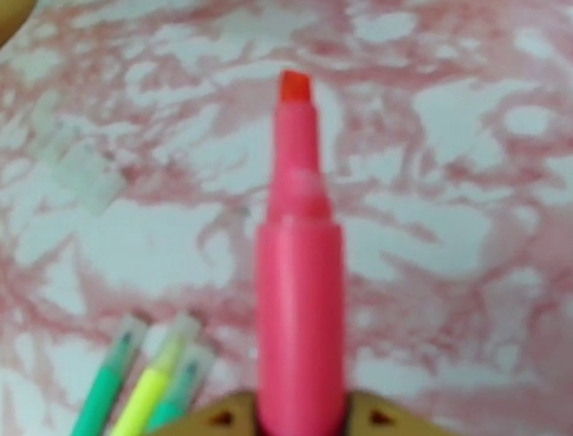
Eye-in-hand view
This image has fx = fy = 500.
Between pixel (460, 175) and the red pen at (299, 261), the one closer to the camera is the red pen at (299, 261).
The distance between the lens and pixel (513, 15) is 31.3 cm.
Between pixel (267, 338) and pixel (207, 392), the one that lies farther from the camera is pixel (207, 392).
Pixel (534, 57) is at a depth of 28.9 cm.
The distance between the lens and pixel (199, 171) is 32.2 cm.
